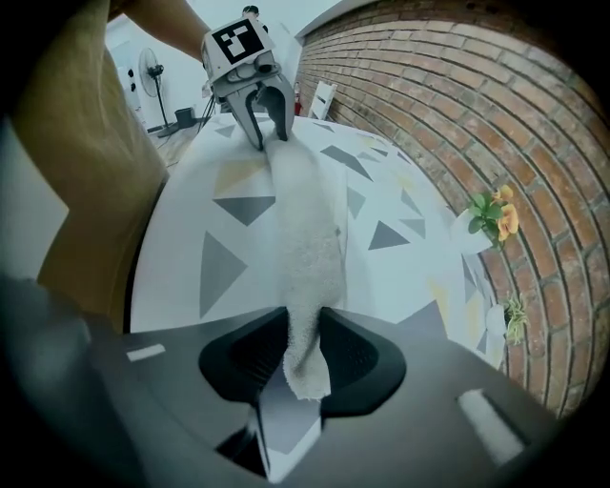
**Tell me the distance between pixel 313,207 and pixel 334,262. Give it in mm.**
About 65 millimetres, straight-line.

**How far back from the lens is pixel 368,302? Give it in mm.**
126 millimetres, roughly.

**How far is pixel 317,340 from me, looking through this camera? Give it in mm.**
The depth is 98 millimetres.

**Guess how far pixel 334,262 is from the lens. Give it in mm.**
Around 134 millimetres.

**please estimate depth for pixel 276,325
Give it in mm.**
84 millimetres from the camera.

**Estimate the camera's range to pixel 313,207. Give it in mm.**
Maybe 157 millimetres.

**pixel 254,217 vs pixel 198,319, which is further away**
Pixel 254,217, I'd say.

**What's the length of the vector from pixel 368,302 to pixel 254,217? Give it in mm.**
Best guess: 145 millimetres.

